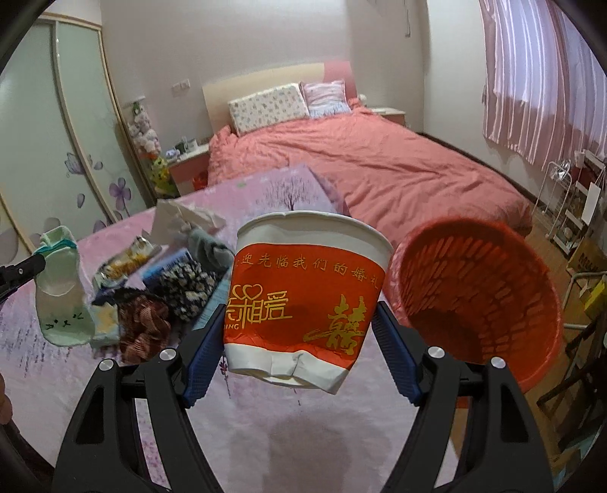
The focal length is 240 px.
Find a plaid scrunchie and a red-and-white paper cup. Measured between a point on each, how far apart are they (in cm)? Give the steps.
Plaid scrunchie: at (144, 326), depth ≈ 19.3 cm
Red-and-white paper cup: at (304, 300), depth ≈ 9.2 cm
Offset across the image ≈ 17.6 cm
Depth offset = 19.3 − 9.2 = 10.1 cm
Total distance = √(offset across the image² + depth offset²) = √(17.6² + 10.1²) = 20.3 cm
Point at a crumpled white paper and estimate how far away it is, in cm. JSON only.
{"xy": [182, 220], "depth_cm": 30.9}
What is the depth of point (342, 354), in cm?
9.0
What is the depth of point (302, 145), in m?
1.378
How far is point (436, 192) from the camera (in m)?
0.797
